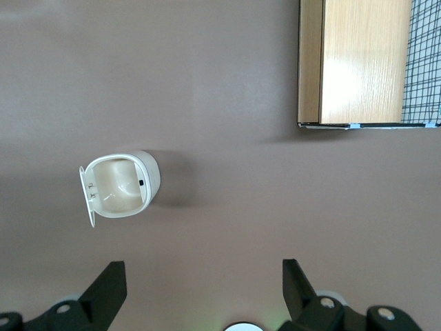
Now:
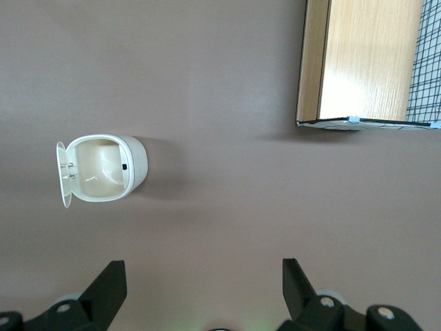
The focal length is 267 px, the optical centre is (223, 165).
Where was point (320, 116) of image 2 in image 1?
[322, 122]
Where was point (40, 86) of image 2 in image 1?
[50, 109]
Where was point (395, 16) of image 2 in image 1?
[386, 21]
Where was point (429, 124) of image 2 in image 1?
[424, 124]
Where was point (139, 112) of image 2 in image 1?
[147, 127]
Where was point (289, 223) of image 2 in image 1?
[298, 219]
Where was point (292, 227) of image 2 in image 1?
[301, 223]
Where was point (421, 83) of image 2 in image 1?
[414, 84]
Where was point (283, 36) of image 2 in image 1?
[279, 42]
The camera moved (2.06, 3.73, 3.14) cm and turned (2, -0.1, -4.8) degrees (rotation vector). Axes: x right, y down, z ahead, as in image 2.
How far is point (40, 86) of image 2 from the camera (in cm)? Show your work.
Same point in image 1: (50, 109)
Lens distortion: small
Without the rotation = (50, 109) rotated by (-2, 0.1, 4.8) degrees = (57, 105)
Disparity in y = 105 - 86 = 19 px
Pixels from centre = 105 - 165 = -60 px
Depth = (focal length · move down - pixels from centre · move ahead) / disparity = (267 · 3.73 - (-60) · 3.14) / 19 = (995.91 - (-188.4)) / 19 = 1184.31 / 19 = 62.3 cm
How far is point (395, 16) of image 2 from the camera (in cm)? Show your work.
Same point in image 1: (386, 21)
Lens distortion: small
Without the rotation = (386, 21) rotated by (-2, 0.1, 4.8) degrees = (395, 46)
Disparity in y = 46 - 16 = 30 px
Pixels from centre = 46 - 165 = -119 px
Depth = (focal length · move down - pixels from centre · move ahead) / disparity = (267 · 3.73 - (-119) · 3.14) / 30 = (995.91 - (-373.66)) / 30 = 1369.57 / 30 = 45.7 cm
